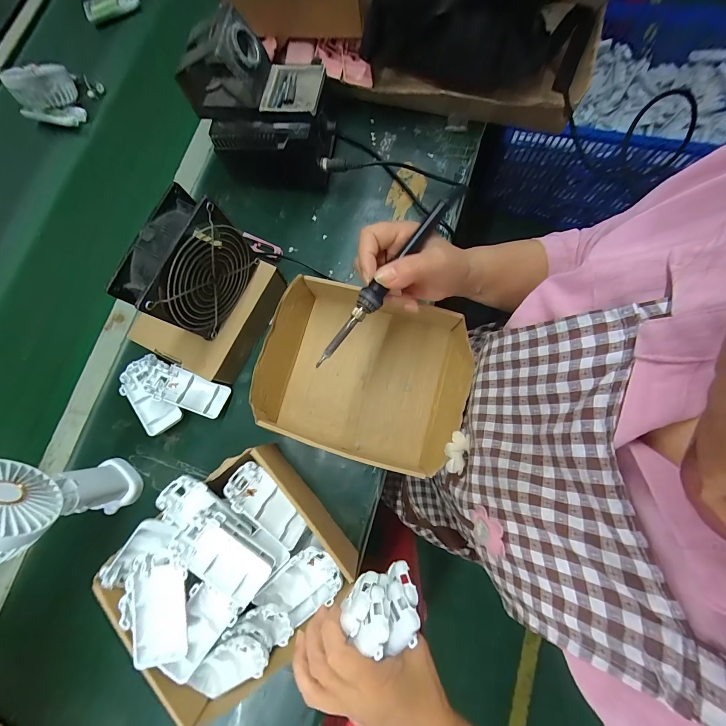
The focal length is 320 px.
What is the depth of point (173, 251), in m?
0.310
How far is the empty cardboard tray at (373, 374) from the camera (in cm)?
38.6
